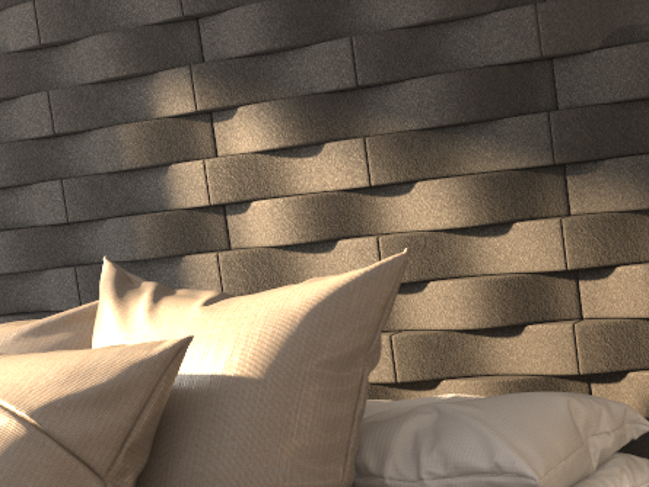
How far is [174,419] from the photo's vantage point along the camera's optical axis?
2.02 metres

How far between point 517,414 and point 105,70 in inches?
51.3

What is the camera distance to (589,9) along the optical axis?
2.30 m

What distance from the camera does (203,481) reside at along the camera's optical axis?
6.41 ft

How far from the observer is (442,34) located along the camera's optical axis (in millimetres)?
2492

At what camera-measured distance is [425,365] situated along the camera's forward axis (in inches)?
101

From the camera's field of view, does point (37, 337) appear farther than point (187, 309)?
Yes

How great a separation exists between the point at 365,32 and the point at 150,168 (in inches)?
24.3

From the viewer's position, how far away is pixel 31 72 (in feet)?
10.1

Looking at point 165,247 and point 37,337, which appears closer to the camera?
point 37,337

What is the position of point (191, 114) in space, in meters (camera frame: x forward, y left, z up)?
(2.85, 0.28, 0.28)

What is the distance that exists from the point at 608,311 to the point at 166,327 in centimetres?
81

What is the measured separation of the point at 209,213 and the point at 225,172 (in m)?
0.12

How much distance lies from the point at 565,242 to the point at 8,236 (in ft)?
4.57

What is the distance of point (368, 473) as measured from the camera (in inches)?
83.7

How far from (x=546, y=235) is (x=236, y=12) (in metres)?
0.82

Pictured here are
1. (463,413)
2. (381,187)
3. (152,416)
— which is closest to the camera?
(152,416)

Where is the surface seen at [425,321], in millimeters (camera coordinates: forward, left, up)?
(2575, -202, -157)

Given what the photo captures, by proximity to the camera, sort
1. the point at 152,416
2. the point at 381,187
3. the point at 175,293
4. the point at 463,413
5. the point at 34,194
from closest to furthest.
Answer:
the point at 152,416
the point at 463,413
the point at 175,293
the point at 381,187
the point at 34,194

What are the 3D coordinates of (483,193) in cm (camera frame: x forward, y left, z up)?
(244, -30, 10)

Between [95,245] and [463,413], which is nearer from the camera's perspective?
[463,413]

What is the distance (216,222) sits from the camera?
2846mm

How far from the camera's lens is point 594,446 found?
2197mm
